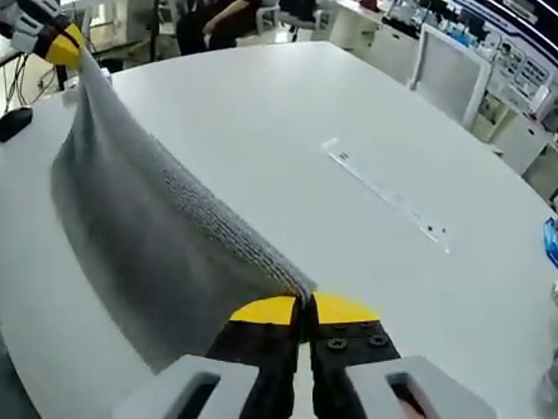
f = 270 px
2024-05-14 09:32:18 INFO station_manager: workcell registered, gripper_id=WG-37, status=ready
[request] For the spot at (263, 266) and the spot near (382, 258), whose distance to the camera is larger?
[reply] spot near (382, 258)
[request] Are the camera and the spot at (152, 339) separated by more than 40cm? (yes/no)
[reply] No
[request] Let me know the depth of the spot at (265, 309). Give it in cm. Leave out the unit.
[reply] 10.0
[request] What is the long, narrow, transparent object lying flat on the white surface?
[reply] It appears to be a clear plastic ruler or strip.
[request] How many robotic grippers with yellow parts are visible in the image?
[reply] Two grippers
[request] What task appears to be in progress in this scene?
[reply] Two grippers appear to be holding and spreading or folding a grey cloth over a table.
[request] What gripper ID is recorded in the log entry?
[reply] WG-37
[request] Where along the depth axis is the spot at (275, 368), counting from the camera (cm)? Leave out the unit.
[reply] 6.7
